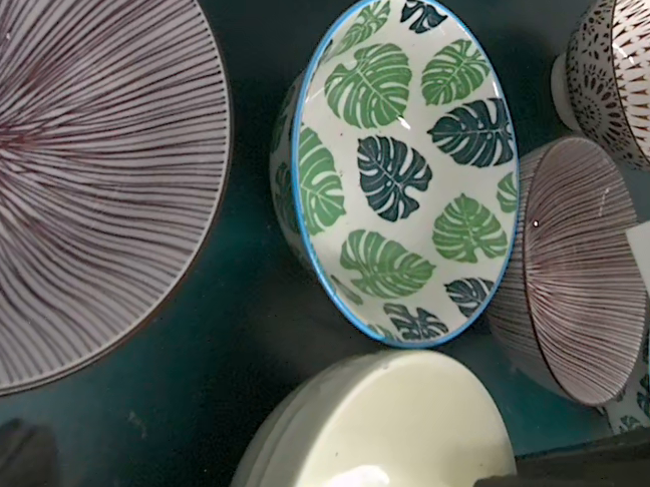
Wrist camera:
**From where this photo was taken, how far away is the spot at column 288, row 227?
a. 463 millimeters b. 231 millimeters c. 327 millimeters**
b.

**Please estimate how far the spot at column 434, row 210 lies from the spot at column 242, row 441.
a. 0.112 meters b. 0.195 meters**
a.

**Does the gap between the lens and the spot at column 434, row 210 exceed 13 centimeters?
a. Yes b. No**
a.

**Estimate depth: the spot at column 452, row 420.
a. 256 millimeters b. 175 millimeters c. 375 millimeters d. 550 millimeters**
a.

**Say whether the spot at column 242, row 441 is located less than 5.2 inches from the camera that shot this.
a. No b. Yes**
a.

